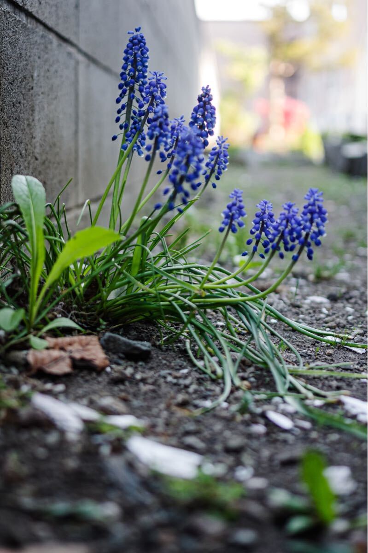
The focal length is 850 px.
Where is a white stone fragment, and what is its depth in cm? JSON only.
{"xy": [165, 457], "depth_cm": 38.5}
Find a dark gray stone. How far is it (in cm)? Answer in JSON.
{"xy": [125, 346], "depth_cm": 47.8}
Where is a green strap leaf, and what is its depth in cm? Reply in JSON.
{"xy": [32, 221], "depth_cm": 46.1}
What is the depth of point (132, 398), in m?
0.438
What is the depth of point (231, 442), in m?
0.406
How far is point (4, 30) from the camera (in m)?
0.515
